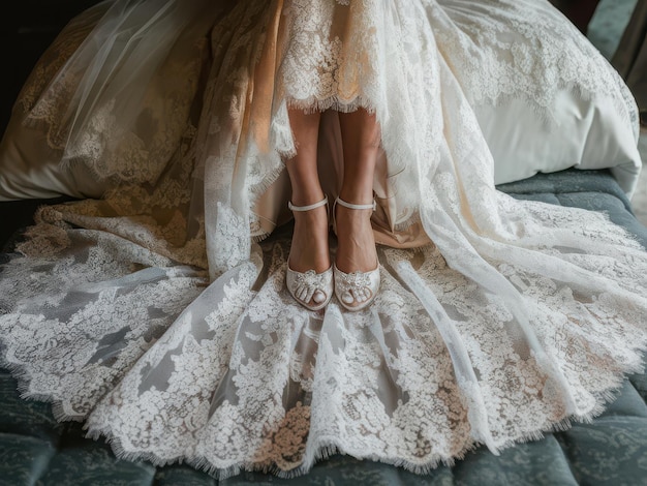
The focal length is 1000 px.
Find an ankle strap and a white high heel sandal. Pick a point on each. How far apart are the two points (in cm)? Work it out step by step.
Ankle strap: pixel (357, 205), depth ≈ 190.1 cm
White high heel sandal: pixel (310, 279), depth ≈ 186.9 cm
Difference across the image ≈ 16.6 cm
Depth difference = 190.1 - 186.9 = 3.2 cm
Straight-line distance = sqrt(difference across the image^2 + depth difference^2) = sqrt(16.6^2 + 3.2^2) = 16.9 cm
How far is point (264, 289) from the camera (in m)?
1.880
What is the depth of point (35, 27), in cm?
243.0
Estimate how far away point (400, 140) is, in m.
1.860
